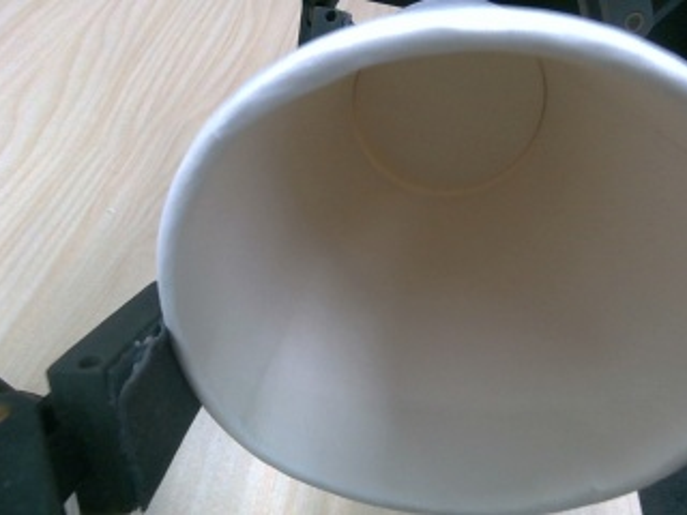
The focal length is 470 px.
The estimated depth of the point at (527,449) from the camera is 85 mm.
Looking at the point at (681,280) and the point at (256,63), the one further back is the point at (256,63).
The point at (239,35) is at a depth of 384 mm.
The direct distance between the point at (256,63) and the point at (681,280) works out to 350 mm.
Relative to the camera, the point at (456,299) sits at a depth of 110 mm.
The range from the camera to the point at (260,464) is 197 mm.
